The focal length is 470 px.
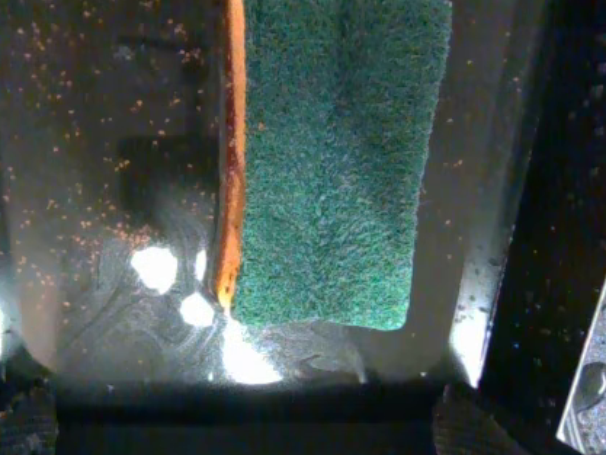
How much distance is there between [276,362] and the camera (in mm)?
171

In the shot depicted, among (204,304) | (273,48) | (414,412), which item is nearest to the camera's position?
(273,48)

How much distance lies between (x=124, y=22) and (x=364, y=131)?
0.242 ft

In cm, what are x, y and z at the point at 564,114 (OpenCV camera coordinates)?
(7.4, -3.2, 14.6)

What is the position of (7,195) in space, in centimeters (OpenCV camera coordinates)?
(-9.2, -1.0, 13.7)

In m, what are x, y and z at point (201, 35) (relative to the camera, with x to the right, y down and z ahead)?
(-0.029, -0.055, 0.133)

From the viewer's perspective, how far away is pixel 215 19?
0.132 m

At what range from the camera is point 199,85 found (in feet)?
0.448

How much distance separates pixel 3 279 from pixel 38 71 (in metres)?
0.068

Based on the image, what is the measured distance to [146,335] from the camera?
159 mm

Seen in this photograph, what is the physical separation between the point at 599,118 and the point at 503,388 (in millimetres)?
93

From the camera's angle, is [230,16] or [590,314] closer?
[230,16]

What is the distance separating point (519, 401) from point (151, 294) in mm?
128

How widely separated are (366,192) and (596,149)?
63mm

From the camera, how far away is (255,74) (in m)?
0.111

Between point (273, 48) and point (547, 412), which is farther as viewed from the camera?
point (547, 412)

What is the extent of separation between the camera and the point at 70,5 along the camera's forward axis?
0.125 m

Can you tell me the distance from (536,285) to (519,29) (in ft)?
0.254

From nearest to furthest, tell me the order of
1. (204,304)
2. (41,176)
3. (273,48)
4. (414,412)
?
1. (273,48)
2. (41,176)
3. (204,304)
4. (414,412)

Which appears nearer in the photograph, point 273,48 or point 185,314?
point 273,48

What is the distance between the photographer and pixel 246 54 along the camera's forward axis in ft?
0.358

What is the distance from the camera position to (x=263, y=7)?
4.19 inches

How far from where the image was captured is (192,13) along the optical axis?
13.1cm
